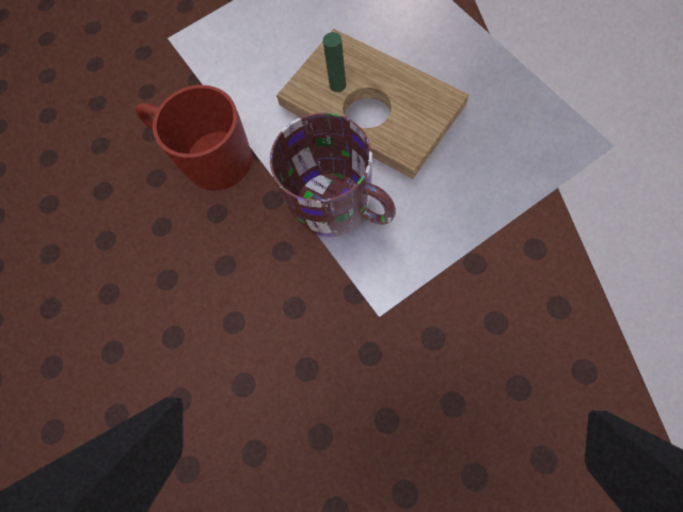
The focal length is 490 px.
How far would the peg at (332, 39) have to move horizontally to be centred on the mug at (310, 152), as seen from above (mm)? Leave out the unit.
132
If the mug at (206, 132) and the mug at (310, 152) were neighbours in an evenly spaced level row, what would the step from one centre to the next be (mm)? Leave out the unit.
132
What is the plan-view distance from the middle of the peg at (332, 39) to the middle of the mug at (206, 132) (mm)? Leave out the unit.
148
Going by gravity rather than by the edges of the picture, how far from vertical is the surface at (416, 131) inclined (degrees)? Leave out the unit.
90
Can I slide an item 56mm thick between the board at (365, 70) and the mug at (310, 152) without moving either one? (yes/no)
No
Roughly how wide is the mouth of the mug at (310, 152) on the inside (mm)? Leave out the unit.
81
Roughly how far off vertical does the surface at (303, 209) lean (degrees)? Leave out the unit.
1
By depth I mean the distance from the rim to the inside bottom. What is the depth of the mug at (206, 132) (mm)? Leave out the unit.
66
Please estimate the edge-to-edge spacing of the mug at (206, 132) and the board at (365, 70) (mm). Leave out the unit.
54
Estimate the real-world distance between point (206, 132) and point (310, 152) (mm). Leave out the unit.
132
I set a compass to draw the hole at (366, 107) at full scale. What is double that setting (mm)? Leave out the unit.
50
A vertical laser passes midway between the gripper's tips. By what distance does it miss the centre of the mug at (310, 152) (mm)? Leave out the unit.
221
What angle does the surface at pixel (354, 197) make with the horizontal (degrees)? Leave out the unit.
89
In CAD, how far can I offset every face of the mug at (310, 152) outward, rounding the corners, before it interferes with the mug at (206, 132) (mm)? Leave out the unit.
50
